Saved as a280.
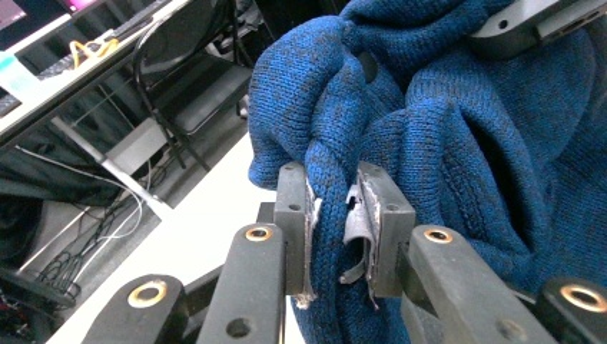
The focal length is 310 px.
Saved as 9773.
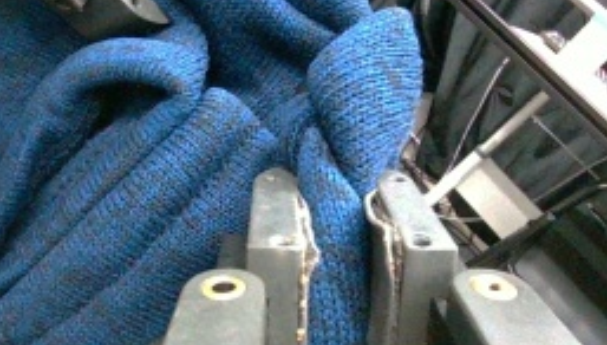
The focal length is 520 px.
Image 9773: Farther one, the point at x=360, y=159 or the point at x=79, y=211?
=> The point at x=79, y=211.
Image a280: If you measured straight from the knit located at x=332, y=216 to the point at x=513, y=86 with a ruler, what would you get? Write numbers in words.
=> Ten centimetres.
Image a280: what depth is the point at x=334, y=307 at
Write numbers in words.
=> Eight centimetres.
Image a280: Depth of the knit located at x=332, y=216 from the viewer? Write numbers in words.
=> Eight centimetres.
